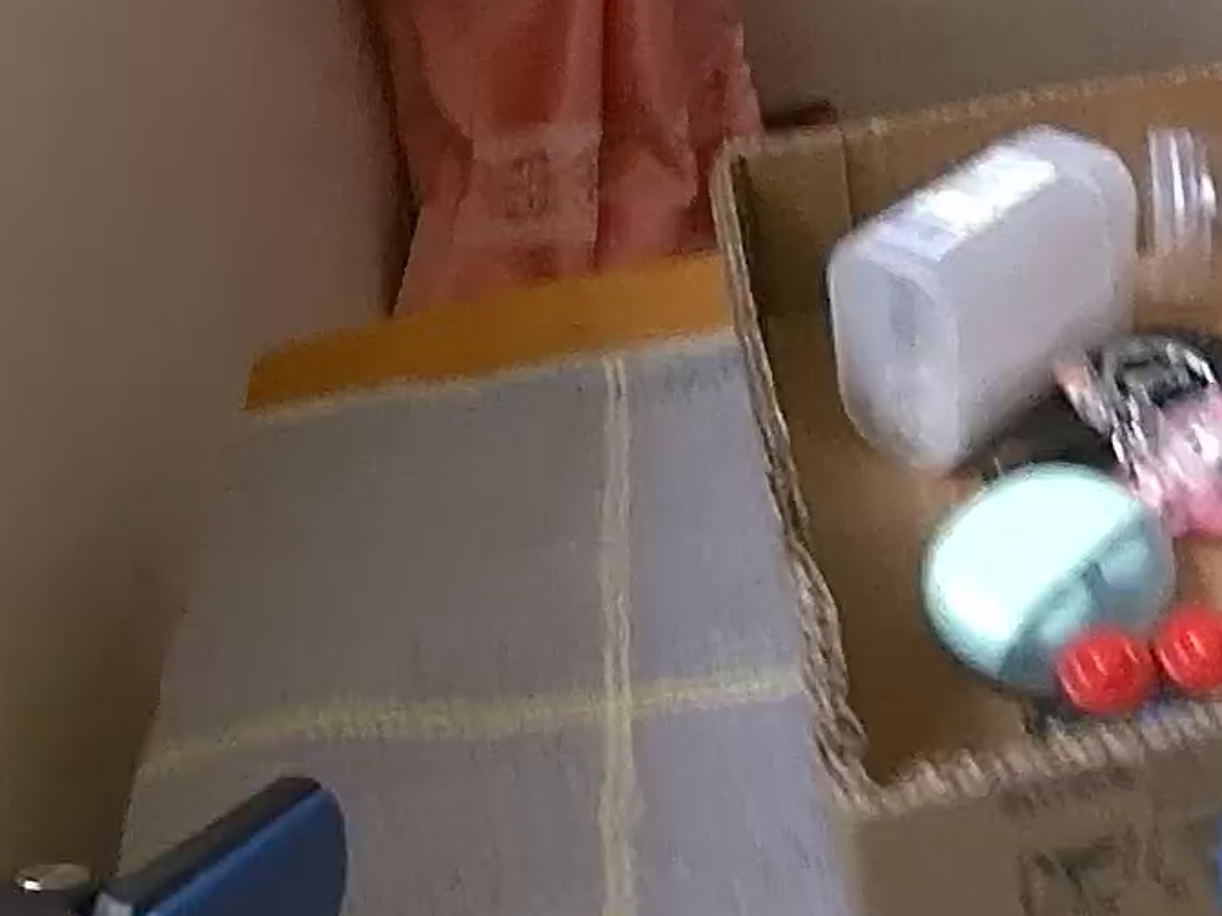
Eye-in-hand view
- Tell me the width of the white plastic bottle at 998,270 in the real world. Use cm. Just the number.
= 5.9
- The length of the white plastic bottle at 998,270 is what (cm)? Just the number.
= 10.0
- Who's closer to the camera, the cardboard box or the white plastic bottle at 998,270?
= cardboard box
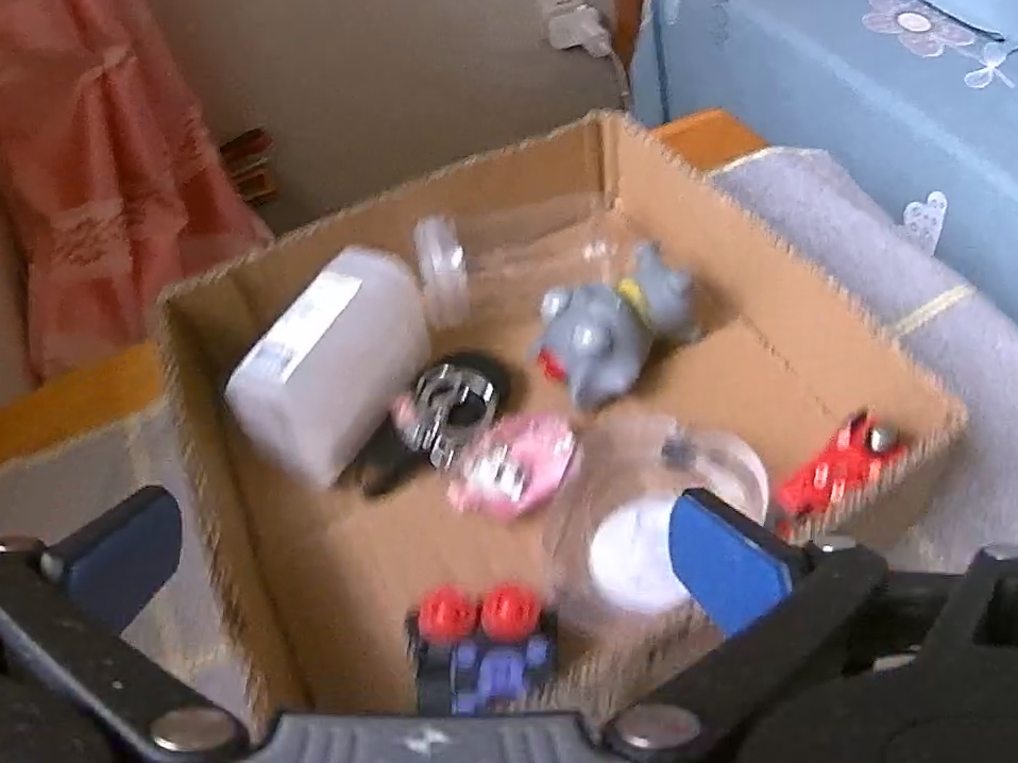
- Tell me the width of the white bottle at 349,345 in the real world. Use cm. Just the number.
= 5.9
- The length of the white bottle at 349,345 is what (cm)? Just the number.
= 9.8
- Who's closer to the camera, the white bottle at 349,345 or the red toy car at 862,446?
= red toy car
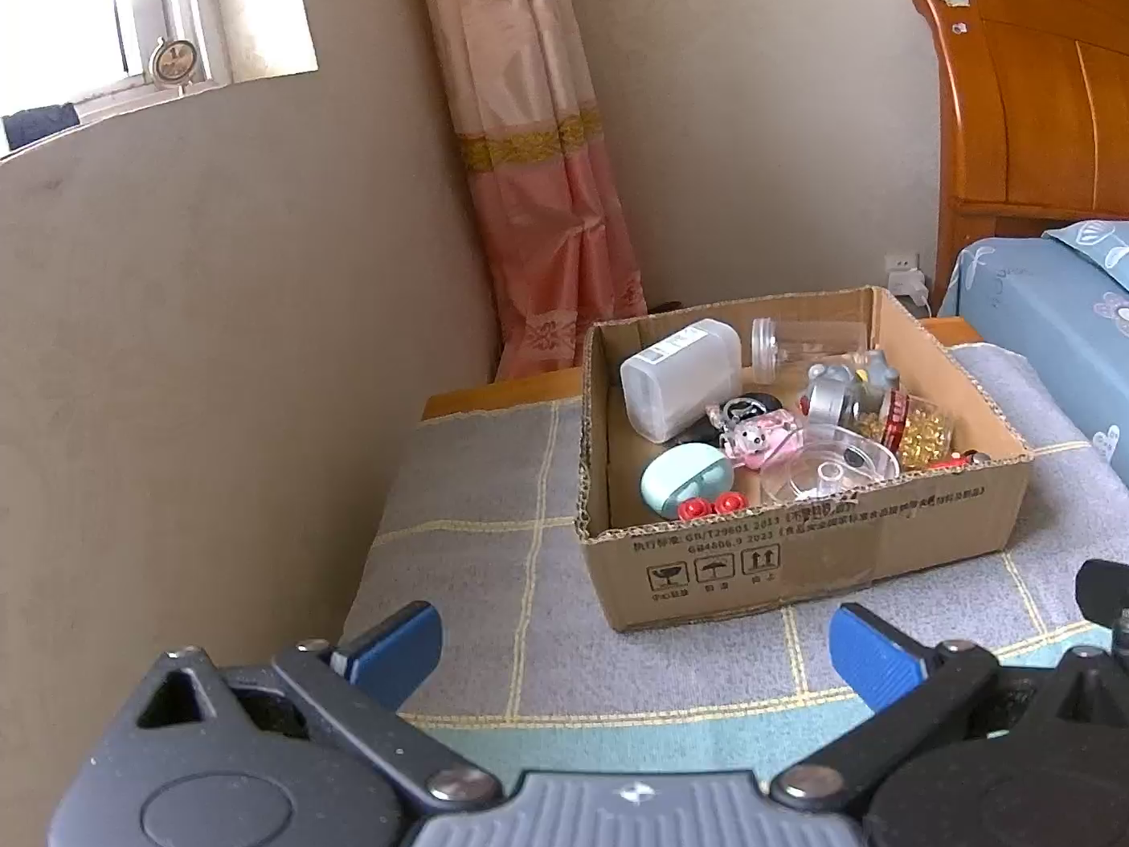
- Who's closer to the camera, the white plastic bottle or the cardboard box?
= cardboard box
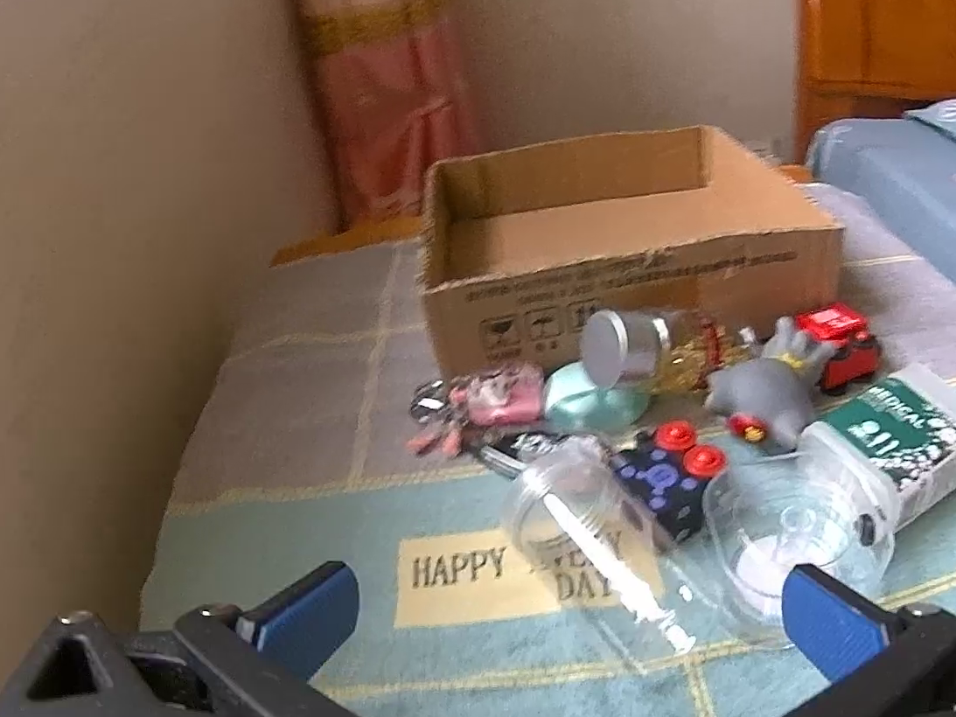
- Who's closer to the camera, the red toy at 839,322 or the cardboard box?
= red toy
